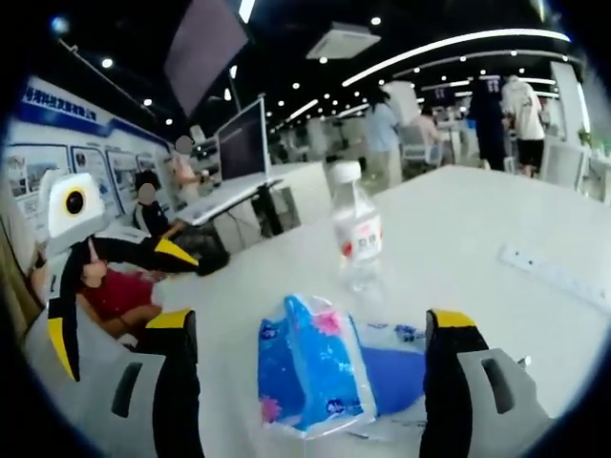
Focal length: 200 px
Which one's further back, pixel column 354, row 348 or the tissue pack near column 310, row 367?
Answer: pixel column 354, row 348
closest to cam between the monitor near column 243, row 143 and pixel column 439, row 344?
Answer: pixel column 439, row 344
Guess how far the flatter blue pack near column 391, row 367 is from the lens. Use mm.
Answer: 144
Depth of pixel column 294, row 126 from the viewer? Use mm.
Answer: 4158
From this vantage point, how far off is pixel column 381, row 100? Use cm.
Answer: 218.5
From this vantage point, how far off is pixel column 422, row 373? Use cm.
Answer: 12.5
